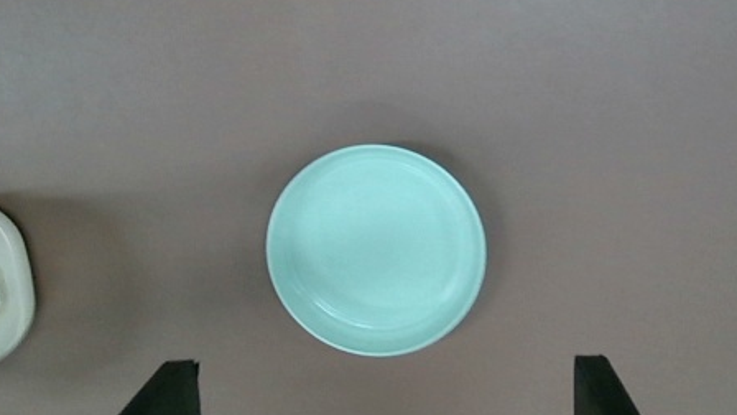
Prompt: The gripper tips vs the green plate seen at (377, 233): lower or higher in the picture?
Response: In the picture, the gripper tips appear lower than the green plate seen at (377, 233).

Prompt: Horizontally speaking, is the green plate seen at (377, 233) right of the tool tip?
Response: No.

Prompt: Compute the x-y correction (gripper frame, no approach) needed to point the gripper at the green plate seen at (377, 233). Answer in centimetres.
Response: The in-plane displacement from the gripper axis to the green plate seen at (377, 233) amounts to 4.5 cm left and 9.4 cm down.

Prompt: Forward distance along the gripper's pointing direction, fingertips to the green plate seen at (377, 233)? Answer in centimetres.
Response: The green plate seen at (377, 233) is 42.8 cm ahead.

